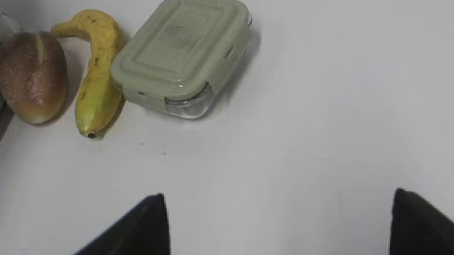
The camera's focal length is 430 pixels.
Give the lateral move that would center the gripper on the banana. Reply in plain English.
17.1cm left.
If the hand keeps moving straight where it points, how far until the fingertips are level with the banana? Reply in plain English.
30.4cm in the pointing direction.
